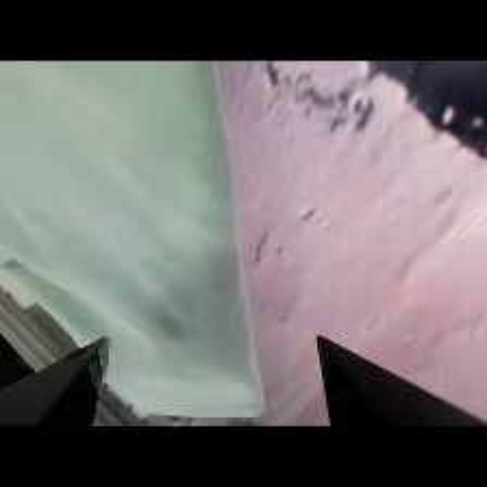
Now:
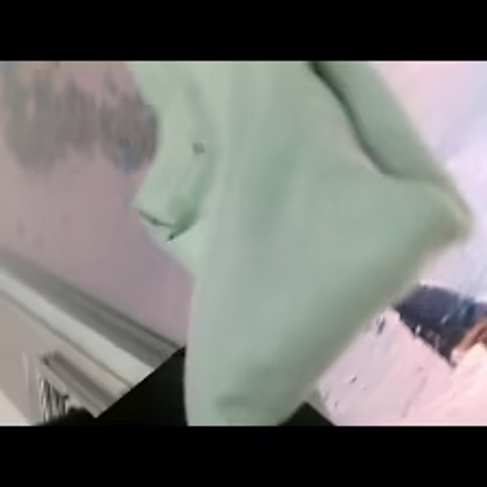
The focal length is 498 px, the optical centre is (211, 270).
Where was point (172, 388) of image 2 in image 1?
on the gripper
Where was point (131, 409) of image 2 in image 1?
on the gripper
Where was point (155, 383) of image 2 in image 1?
on the gripper
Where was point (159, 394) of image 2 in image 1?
on the gripper
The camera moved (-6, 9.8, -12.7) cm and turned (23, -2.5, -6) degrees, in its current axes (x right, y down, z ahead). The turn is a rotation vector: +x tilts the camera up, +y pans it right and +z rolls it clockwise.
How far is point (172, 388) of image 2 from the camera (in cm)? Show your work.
In image 1: it moves with the camera, so can't triangulate
Depth by eye ≈ 14.8 cm
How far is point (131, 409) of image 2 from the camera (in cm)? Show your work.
In image 1: it moves with the camera, so can't triangulate
Depth by eye ≈ 13.4 cm
